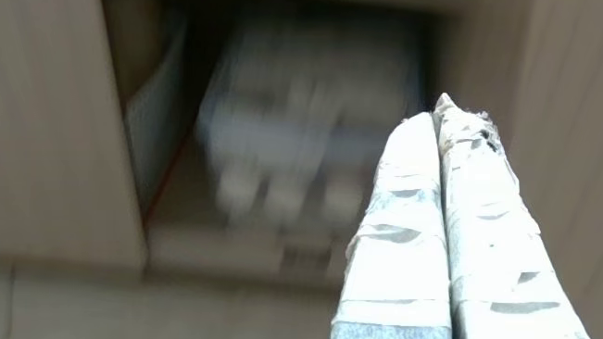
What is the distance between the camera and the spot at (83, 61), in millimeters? 694 mm.
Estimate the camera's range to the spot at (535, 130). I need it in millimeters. 488 mm.
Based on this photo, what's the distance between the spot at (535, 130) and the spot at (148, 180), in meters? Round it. 0.65 m.
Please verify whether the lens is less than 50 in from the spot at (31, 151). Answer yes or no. Yes.
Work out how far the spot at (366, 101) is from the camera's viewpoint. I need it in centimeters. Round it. 88 cm.
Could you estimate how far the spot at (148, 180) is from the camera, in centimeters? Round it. 97 cm.
